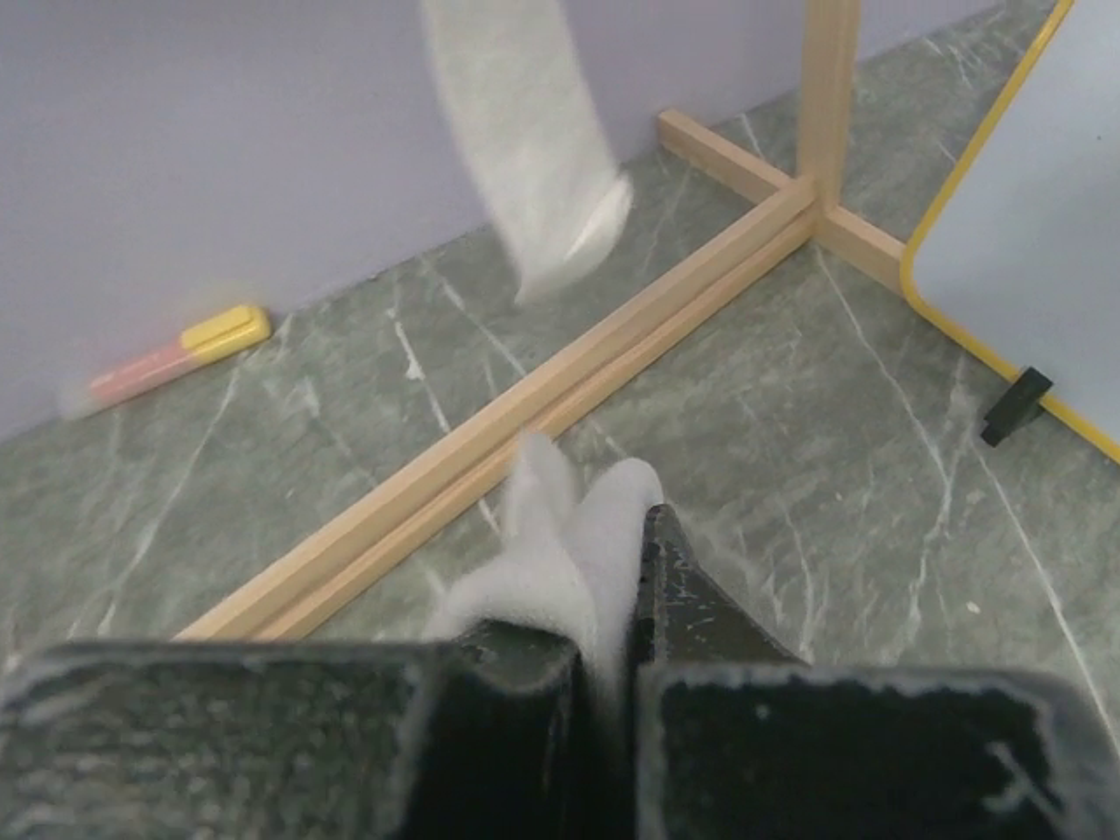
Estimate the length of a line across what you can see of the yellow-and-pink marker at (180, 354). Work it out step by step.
Real size ~ 12.5 cm
Endpoints: (60, 409), (267, 315)
Apparent size = sqrt((267 - 60)**2 + (409 - 315)**2) = 227 px
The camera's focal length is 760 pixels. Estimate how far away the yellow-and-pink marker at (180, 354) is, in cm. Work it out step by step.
Distance from the camera = focal length * real size / apparent size = 760 * 12.5 / 227 = 41.9 cm
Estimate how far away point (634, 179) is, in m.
0.50
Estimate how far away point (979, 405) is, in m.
0.38
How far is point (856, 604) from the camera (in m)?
0.33
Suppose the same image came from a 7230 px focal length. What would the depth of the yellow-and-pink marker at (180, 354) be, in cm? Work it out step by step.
Distance from the camera = focal length * real size / apparent size = 7230 * 12.5 / 227 = 398.1 cm
